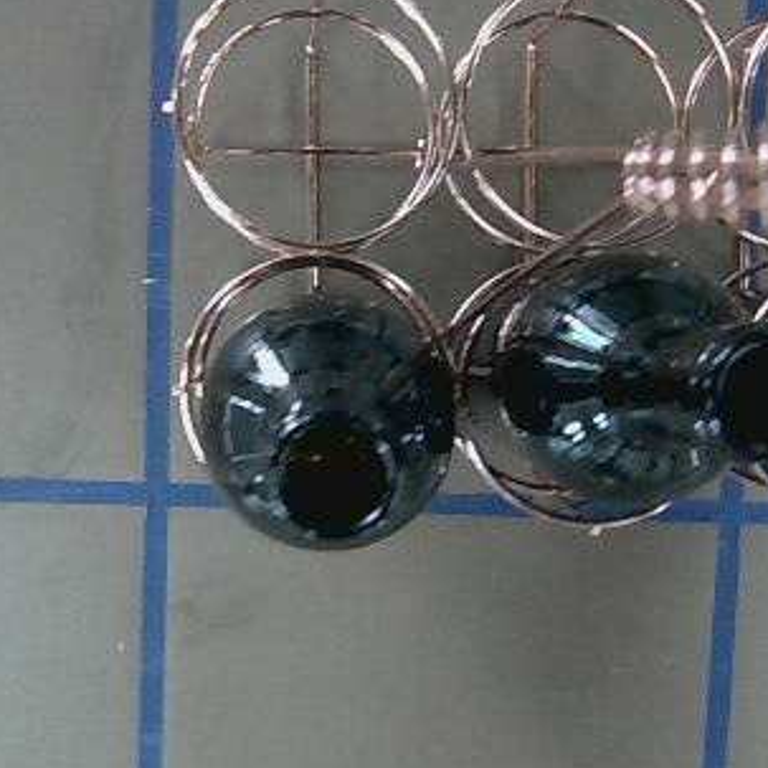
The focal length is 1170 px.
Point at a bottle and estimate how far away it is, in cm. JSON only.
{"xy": [330, 416], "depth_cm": 22.2}
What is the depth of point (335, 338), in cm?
30.4
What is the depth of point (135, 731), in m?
0.486
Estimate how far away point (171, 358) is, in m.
0.473
